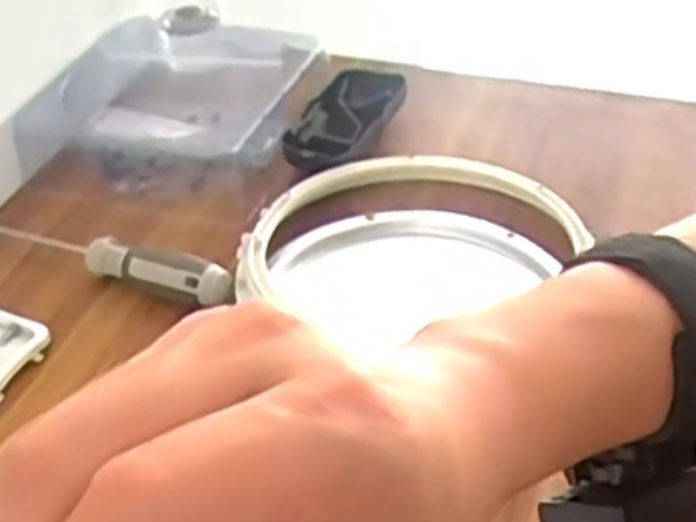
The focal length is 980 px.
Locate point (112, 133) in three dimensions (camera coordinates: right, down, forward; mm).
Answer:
(-170, -92, 714)

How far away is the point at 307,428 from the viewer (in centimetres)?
17.4

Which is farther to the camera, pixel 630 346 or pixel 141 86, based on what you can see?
pixel 141 86

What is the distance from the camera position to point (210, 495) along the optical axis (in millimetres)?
164

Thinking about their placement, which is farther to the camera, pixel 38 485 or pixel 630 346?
pixel 630 346

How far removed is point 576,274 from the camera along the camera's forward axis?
0.984 ft

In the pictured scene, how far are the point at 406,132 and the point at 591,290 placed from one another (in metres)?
0.45

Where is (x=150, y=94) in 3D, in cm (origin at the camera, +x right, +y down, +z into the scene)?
(-15.1, -12.7, 75.3)

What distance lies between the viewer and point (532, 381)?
258mm

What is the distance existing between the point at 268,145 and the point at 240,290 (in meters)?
0.17

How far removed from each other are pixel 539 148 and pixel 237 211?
21.3 centimetres

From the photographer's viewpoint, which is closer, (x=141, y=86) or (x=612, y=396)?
(x=612, y=396)

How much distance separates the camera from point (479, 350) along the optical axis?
261 mm

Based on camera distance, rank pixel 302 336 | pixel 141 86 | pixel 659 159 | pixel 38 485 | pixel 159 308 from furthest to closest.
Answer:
pixel 141 86, pixel 659 159, pixel 159 308, pixel 302 336, pixel 38 485

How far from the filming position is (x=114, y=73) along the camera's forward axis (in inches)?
29.26

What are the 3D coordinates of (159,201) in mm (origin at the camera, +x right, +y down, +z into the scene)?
(-124, -39, 647)

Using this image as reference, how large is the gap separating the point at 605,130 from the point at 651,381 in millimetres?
451

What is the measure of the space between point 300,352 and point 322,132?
0.50m

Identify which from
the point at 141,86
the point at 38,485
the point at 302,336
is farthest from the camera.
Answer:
the point at 141,86

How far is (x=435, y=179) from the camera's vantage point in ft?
2.12

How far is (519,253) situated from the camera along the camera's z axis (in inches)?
23.07

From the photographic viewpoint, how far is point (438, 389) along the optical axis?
23.0 cm

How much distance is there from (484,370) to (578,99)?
0.53 meters
